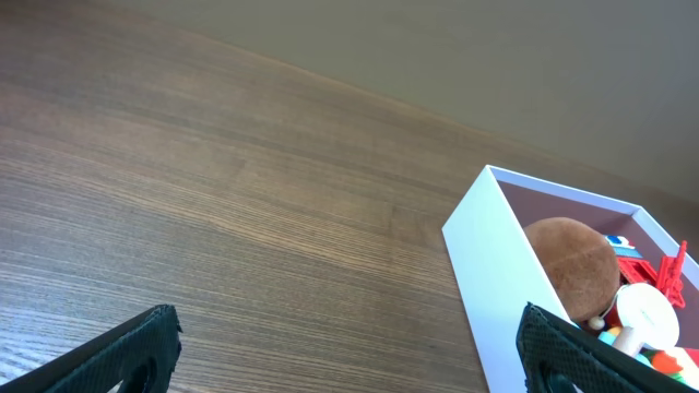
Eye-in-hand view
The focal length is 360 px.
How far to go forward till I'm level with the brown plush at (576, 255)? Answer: 16.3 cm or so.
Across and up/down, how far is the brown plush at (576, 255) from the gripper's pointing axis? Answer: Move 18.2 cm right and 9.5 cm down.
